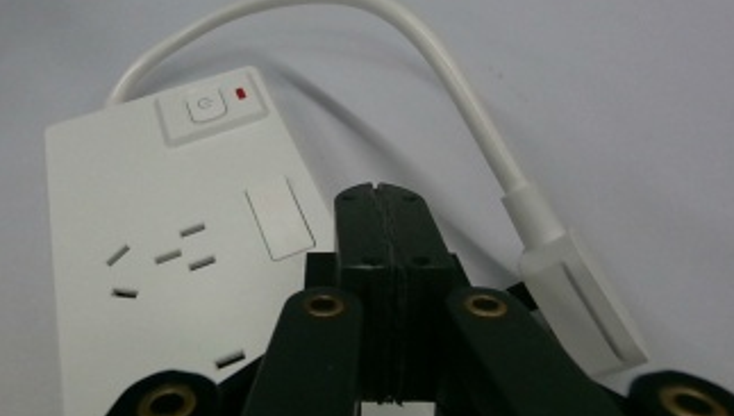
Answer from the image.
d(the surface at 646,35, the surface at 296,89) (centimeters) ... 17.1
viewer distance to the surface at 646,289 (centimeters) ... 16.7
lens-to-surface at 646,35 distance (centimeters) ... 24.4
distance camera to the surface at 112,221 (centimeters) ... 15.0
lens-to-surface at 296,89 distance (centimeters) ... 22.2
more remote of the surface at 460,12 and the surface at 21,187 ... surface at 460,12
